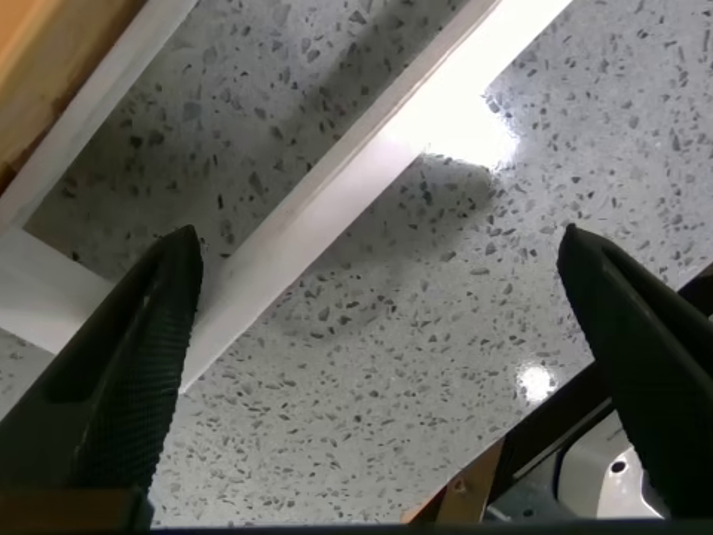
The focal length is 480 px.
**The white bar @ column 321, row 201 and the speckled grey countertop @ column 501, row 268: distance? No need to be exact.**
86 mm

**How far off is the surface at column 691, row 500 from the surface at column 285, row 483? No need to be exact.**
141 mm

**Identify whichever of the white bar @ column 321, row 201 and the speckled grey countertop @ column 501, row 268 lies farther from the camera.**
The speckled grey countertop

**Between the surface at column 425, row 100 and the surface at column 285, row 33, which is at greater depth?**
The surface at column 285, row 33

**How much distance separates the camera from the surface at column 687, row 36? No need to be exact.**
136 mm

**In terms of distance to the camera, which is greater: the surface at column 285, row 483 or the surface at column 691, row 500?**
The surface at column 285, row 483

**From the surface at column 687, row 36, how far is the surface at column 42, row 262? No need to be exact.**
177 mm

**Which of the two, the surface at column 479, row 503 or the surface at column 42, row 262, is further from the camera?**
The surface at column 479, row 503

